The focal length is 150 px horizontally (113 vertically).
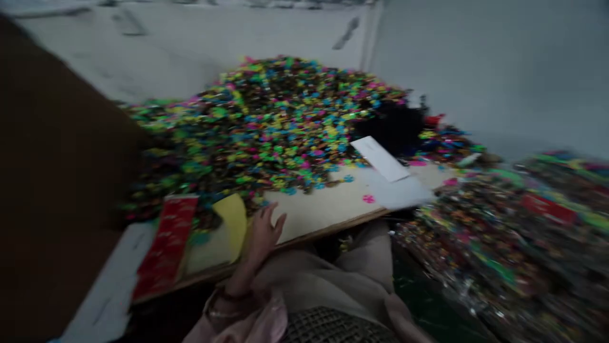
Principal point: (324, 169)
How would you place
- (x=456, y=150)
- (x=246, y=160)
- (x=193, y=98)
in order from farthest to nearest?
(x=193, y=98) > (x=456, y=150) > (x=246, y=160)

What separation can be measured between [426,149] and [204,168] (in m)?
0.964

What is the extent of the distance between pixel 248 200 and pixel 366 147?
57.7cm

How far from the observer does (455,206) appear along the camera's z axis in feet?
1.432

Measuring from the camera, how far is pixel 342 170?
2.302 feet

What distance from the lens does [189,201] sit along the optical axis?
522 mm

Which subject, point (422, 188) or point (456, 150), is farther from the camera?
point (456, 150)

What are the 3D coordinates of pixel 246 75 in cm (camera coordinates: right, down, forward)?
(-42.4, -67.8, 81.7)

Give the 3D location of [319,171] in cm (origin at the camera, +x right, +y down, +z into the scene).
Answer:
(-2.6, 0.7, 66.2)

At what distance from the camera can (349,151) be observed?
730 millimetres

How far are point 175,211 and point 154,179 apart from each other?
25.3 centimetres

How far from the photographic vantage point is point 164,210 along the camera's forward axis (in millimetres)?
508

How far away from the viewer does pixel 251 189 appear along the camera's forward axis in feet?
1.910

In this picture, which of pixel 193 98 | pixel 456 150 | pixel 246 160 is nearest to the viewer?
pixel 246 160

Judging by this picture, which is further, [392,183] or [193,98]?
[193,98]

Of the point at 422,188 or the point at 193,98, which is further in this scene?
the point at 193,98

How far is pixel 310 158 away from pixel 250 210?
1.199ft

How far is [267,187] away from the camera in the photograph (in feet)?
2.097

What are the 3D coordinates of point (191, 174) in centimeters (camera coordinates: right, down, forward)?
(-49.3, 2.1, 56.0)

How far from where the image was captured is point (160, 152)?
2.005 ft

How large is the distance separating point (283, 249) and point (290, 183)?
0.294 m

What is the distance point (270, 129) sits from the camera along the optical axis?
28.79 inches

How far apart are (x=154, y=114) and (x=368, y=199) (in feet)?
4.310
